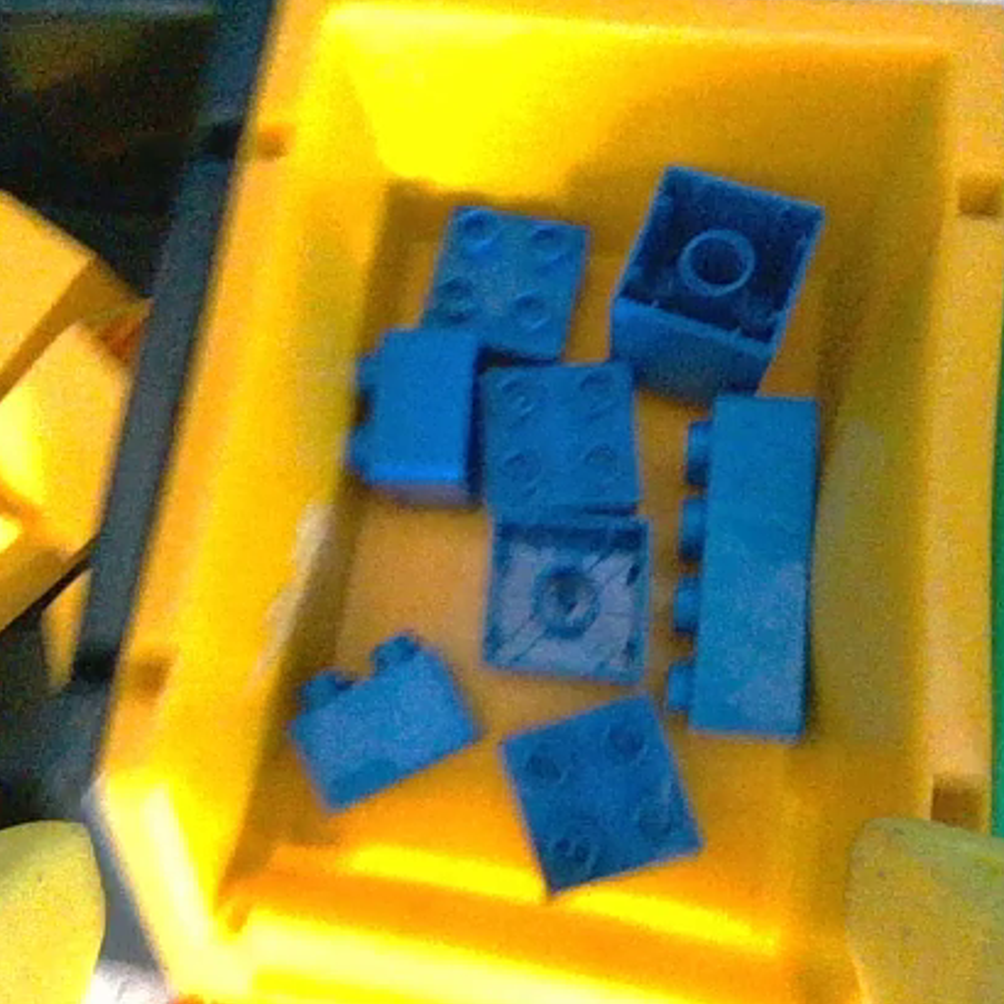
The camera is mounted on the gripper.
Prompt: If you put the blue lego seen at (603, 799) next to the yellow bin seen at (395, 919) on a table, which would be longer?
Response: The yellow bin

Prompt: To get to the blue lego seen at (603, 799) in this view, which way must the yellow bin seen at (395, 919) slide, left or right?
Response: Right

